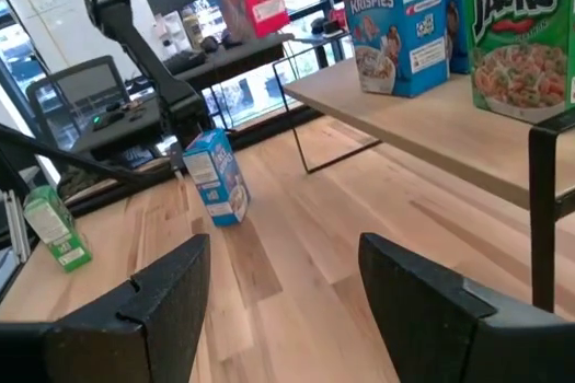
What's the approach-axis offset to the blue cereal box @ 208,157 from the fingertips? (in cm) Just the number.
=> 35.4
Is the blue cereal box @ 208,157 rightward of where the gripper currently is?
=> No
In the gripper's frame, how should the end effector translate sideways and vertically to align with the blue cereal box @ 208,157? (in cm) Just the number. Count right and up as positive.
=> [-7.3, -7.2]
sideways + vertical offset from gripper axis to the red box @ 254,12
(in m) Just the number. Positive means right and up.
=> [-0.013, +0.094]
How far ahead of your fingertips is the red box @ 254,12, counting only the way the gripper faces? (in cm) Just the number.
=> 29.6
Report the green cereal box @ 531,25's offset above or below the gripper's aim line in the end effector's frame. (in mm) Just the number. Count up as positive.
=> +70
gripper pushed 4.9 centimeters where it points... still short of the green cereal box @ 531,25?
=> Yes
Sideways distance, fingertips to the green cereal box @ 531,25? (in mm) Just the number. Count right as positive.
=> +131
